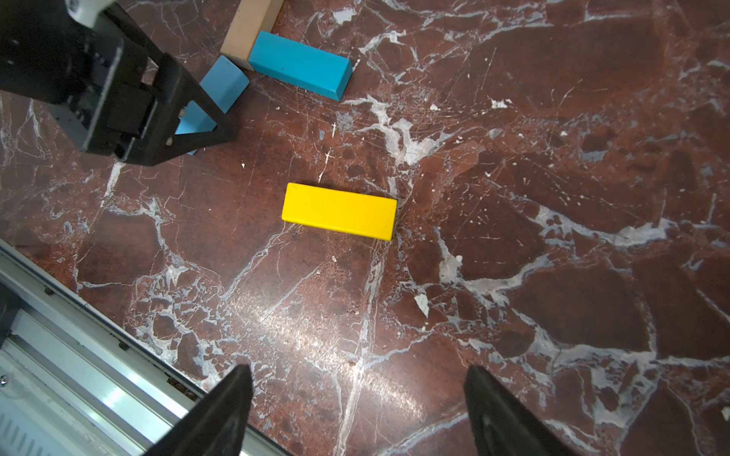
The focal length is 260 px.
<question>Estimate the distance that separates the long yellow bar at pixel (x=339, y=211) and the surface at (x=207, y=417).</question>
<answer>About 15.0 cm apart.</answer>
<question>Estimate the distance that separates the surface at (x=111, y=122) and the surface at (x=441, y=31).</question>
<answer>About 24.7 cm apart.</answer>
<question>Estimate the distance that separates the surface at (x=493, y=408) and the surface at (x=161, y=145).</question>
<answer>About 22.4 cm apart.</answer>
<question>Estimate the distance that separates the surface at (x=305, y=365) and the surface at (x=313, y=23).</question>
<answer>About 28.6 cm apart.</answer>
